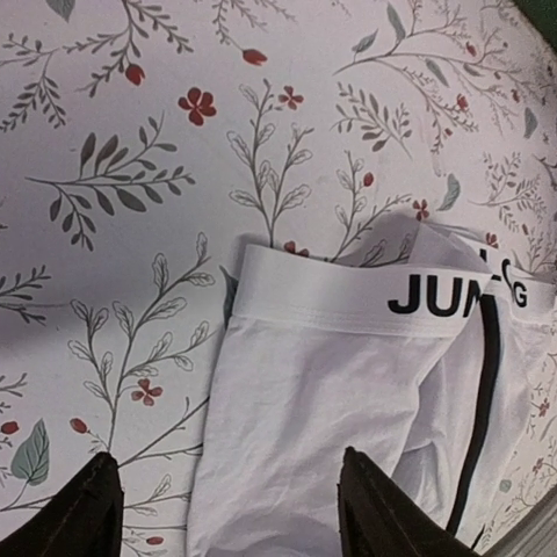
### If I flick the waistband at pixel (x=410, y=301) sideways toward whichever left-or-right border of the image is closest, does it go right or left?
Right.

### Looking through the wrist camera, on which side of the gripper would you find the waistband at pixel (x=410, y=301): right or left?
Right.

